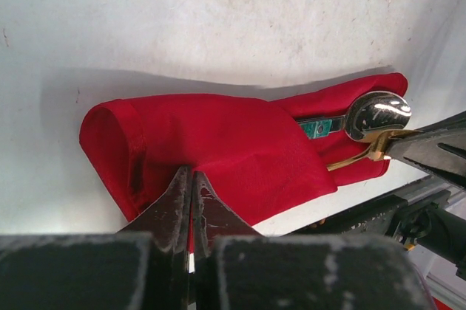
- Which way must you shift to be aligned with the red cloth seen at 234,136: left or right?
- That's right.
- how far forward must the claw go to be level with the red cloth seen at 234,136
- Approx. 0.6 inches.
